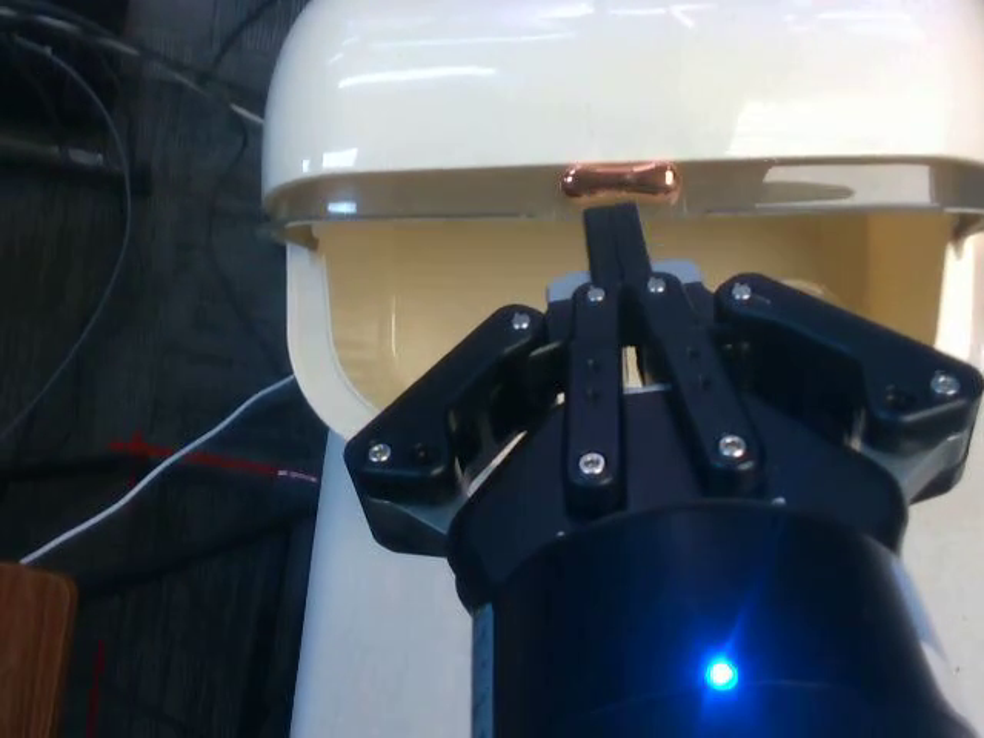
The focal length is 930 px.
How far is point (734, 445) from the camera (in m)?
0.144
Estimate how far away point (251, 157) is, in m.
1.473
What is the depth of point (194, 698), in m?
1.475
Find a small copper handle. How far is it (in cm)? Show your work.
Pixel: (651, 183)
Edge pixels: (561, 182), (680, 182)
Size in the image = 680 - 561 = 119 px
Real size ~ 4.3 cm
Depth = focal length * real size / size in the image = 930 * 4.3 / 119 = 33.6 cm
